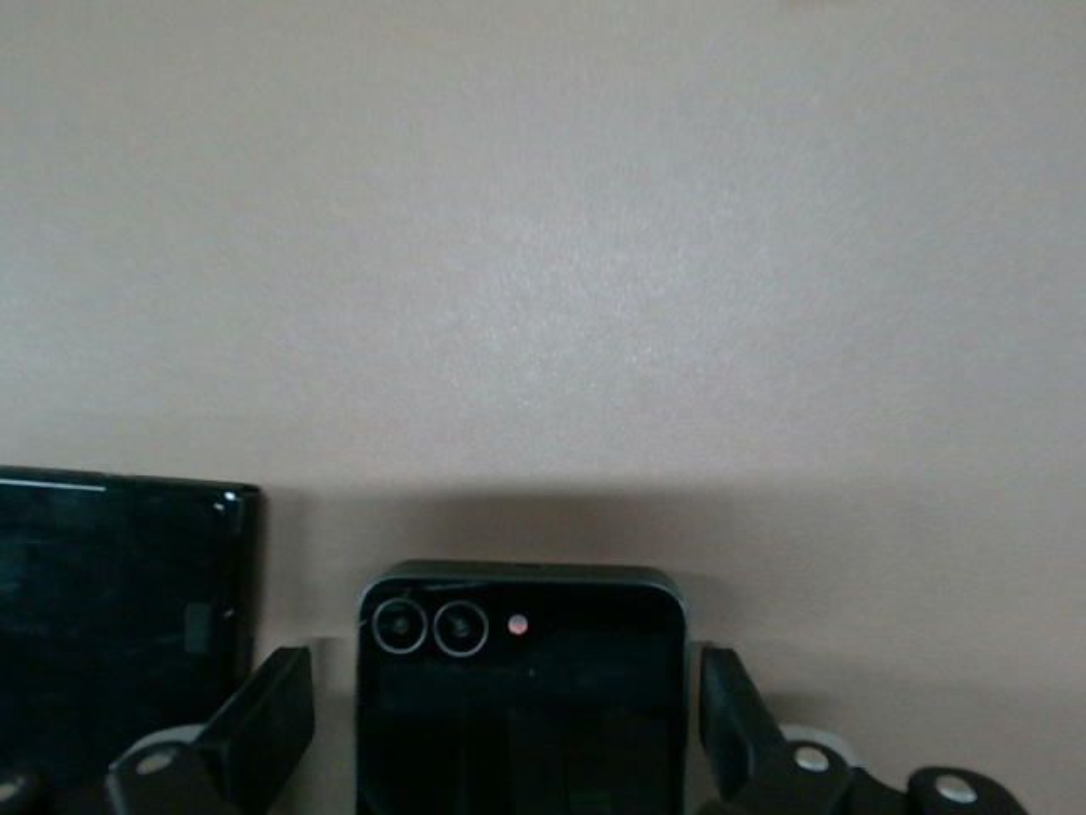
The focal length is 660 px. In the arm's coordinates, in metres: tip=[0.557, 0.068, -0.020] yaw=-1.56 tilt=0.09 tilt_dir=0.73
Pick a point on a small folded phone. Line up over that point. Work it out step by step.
Small folded phone: pixel (521, 688)
Where the gripper would land: (507, 663)
Error right in the picture ≈ 0.007 m
Error up in the picture ≈ 0.007 m (measured in the arm's xy plane; from this camera angle, the point appears below the landing spot)
Picture right, in the arm's axes = (cos(yaw), sin(yaw)) = (cos(-1.56), sin(-1.56)) = (0.011, -1.000)
Picture up, in the arm's axes = (-sin(yaw), cos(yaw)) = (1.000, 0.011)
Move = error right * picture right + error up * picture up = 0.007 * (0.011, -1.000) + 0.007 * (1.000, 0.011) = (0.007, -0.007) m
Target = tip + move = (0.557, 0.068) + (0.007, -0.007) = (0.564, 0.061) m
Length of the move = sqrt(0.007^2 + (-0.007)^2) = 0.010 m
Lined up before the move (within 0.02 m)? 0.010 < 0.02, so yes
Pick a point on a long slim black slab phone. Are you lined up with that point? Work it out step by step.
Long slim black slab phone: pixel (119, 620)
Where the gripper would land: (507, 663)
Error right in the picture ≈ -0.087 m
Error up in the picture ≈ 0.017 m
Picture right, in the arm's axes = (cos(yaw), sin(yaw)) = (cos(-1.56), sin(-1.56)) = (0.011, -1.000)
Picture up, in the arm's axes = (-sin(yaw), cos(yaw)) = (1.000, 0.011)
Move = error right * picture right + error up * picture up = -0.087 * (0.011, -1.000) + 0.017 * (1.000, 0.011) = (0.016, 0.087) m
Target = tip + move = (0.557, 0.068) + (0.016, 0.087) = (0.573, 0.155) m
Length of the move = sqrt(0.016^2 + 0.087^2) = 0.088 m
Lined up (within 0.02 m)? 0.088 >= 0.02, so no
